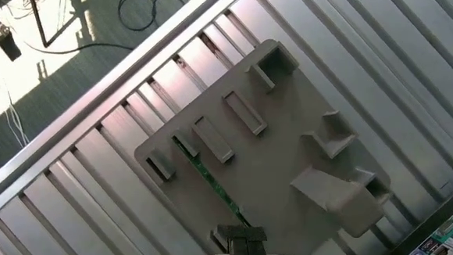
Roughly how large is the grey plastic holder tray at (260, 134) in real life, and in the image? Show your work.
True size ≈ 21.5 cm
Edge pixels: (201, 94), (323, 241)
Size in the image = sqrt((323 - 201)^2 + (241 - 94)^2) = 191 px
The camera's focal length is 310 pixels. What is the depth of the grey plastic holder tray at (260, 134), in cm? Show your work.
Depth = focal length * true size / size in the image = 310 * 21.5 / 191 = 34.9 cm
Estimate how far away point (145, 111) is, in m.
0.357
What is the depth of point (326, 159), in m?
0.347
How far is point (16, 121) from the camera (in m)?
1.191
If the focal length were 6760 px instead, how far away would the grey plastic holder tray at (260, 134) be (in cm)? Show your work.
Depth = focal length * true size / size in the image = 6760 * 21.5 / 191 = 760.9 cm
